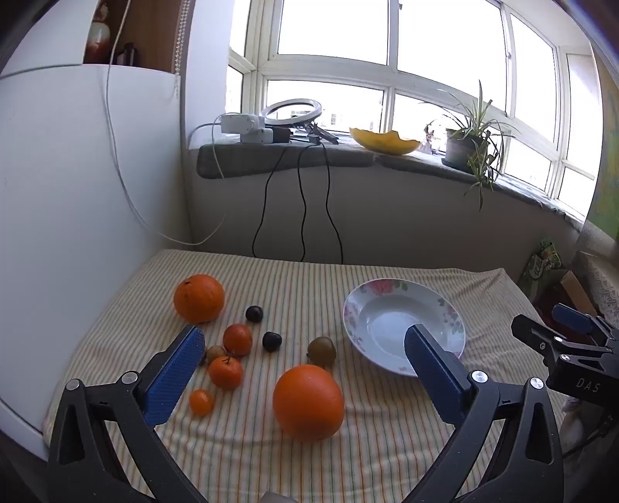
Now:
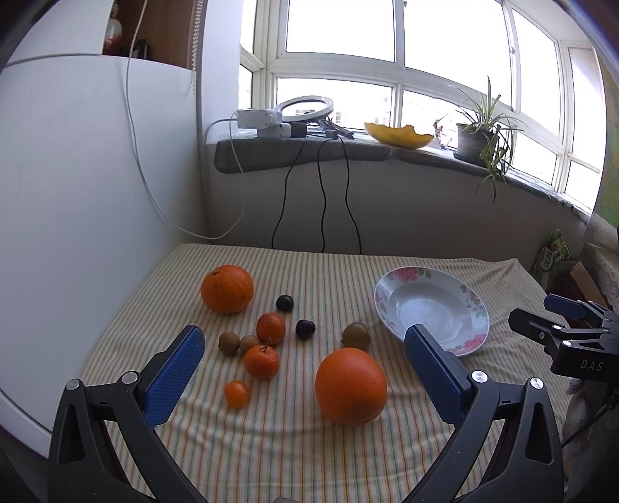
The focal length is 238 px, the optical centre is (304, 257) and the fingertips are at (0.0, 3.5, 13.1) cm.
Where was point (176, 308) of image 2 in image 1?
[152, 315]
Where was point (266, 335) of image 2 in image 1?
[230, 347]
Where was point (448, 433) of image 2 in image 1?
[411, 453]
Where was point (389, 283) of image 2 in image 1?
[360, 296]
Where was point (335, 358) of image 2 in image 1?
[293, 376]
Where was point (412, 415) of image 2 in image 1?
[374, 434]
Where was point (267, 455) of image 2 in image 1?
[226, 463]
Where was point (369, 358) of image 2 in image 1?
[328, 375]
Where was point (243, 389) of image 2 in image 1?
[207, 399]
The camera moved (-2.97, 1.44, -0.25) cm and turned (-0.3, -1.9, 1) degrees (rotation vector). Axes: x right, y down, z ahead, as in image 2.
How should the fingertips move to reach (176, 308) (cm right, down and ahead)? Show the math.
Match in image 1: (152, 315)
Lens distortion: too large to triangulate
Estimated depth ≈ 30.1 cm
Right of the camera ≈ -18.4 cm
Down from the camera ≈ 7.5 cm
Offset = (right, down, depth) - fingertips = (-18.4, 7.5, 30.1) - (0.0, 3.5, 13.1) = (-18.4, 4.0, 17.0) cm
Would closing now pinch that exact spot? no
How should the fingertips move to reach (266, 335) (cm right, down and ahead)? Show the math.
Match in image 1: (230, 347)
Lens distortion: too large to triangulate
Estimated depth ≈ 25.2 cm
Right of the camera ≈ -4.3 cm
Down from the camera ≈ 8.7 cm
Offset = (right, down, depth) - fingertips = (-4.3, 8.7, 25.2) - (0.0, 3.5, 13.1) = (-4.3, 5.2, 12.1) cm
Would closing now pinch that exact spot? no
